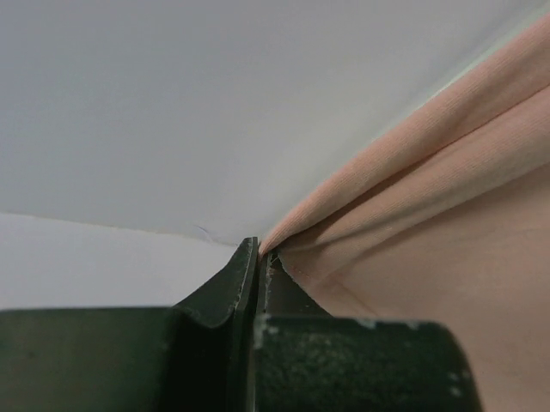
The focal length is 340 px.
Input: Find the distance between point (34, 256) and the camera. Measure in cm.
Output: Roughly 41.2 cm.
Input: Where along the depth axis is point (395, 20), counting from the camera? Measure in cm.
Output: 41.3 cm.
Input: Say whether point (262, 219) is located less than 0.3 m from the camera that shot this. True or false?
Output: false
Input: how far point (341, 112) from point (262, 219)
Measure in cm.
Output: Somewhere around 26.3 cm.
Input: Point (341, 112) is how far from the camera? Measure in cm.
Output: Its depth is about 51.4 cm.
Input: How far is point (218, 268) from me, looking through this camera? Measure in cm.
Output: Its depth is about 64.0 cm.
